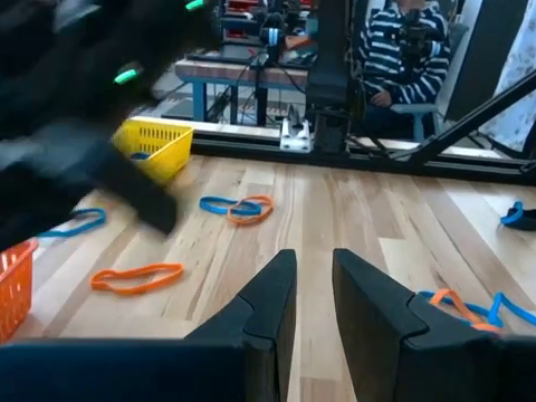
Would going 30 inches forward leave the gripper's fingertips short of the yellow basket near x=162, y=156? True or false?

False

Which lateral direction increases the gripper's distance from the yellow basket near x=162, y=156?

right

